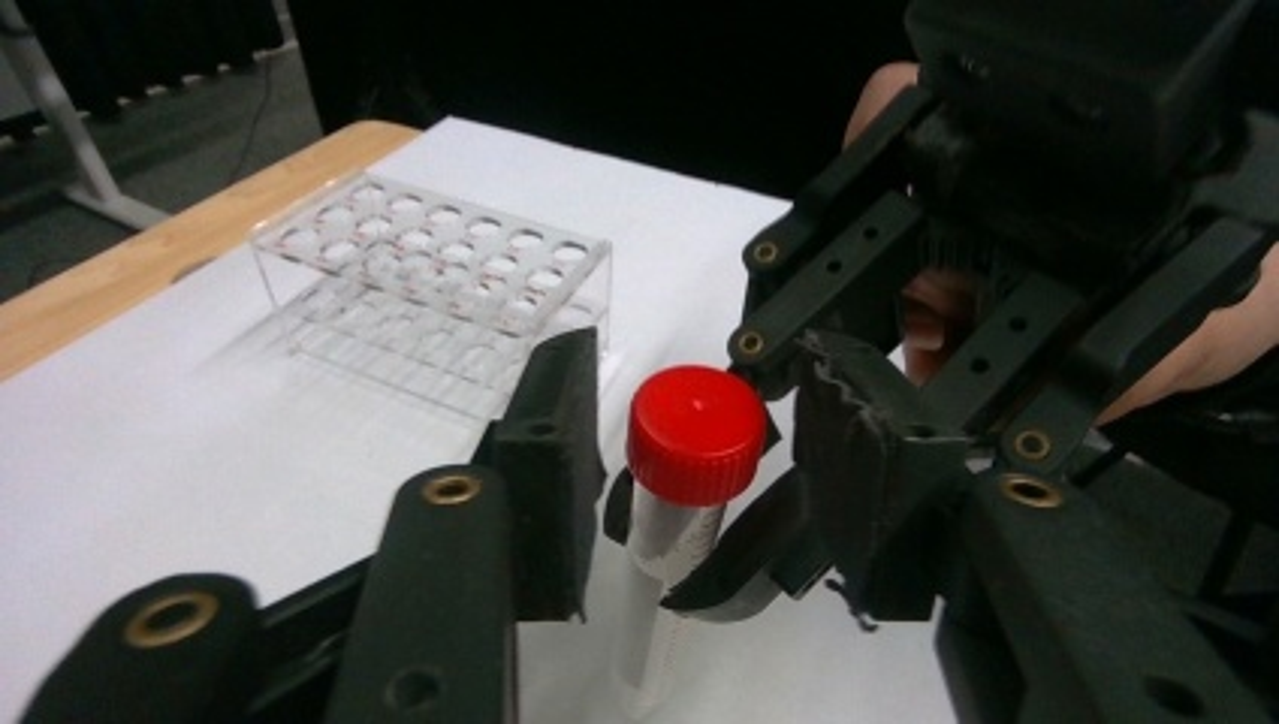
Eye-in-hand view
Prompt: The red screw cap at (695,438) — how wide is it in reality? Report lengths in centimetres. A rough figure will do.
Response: 2 centimetres.

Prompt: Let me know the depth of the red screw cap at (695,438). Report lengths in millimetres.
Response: 98 millimetres.

